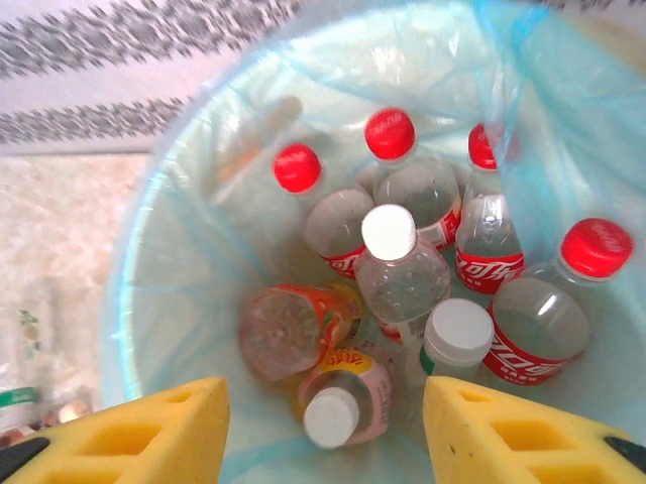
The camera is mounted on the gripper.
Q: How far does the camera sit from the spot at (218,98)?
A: 0.212 m
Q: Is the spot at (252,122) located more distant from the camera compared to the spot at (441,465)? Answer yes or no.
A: Yes
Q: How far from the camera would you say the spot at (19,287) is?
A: 0.606 m
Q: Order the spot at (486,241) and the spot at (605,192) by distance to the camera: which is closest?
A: The spot at (605,192)
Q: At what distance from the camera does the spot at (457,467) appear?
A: 0.072 m
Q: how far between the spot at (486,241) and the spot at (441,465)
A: 0.218 m
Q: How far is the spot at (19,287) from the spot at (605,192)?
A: 0.739 m
